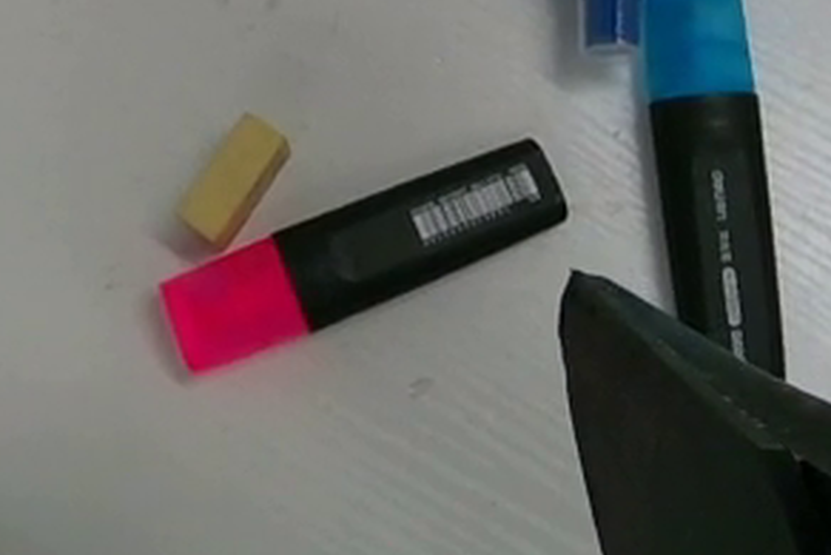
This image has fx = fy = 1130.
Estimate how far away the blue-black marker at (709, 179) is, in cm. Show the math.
Physical size ~ 2.7 cm
Edges: (657, 185), (767, 173)
Apparent size = sqrt((767 - 657)**2 + (185 - 173)**2) = 111 px
Distance = focal length * physical size / apparent size = 1130 * 2.7 / 111 = 27.5 cm
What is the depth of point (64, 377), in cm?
29.7
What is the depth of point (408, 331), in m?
0.293
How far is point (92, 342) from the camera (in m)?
0.298
